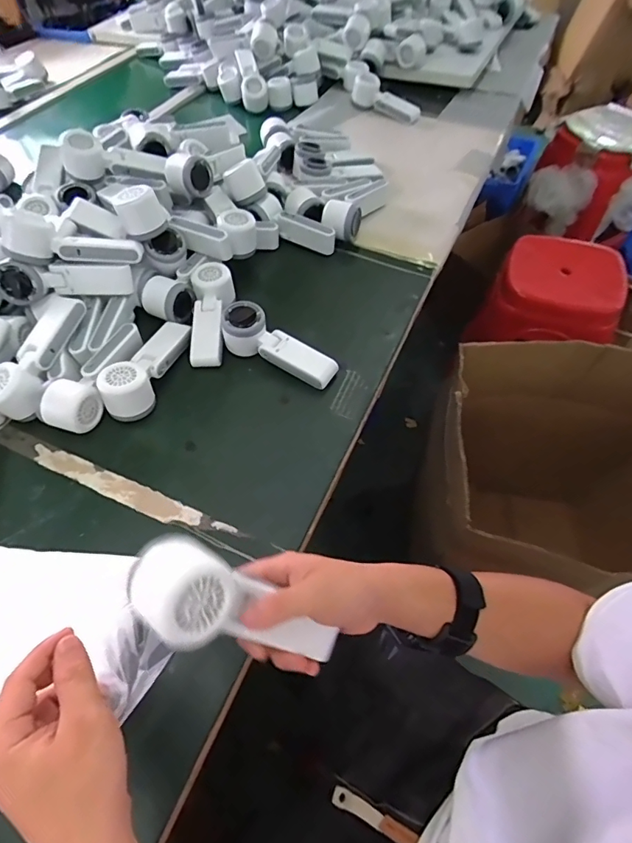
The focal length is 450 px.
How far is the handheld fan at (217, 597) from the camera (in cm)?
32.6
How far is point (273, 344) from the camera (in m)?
0.57
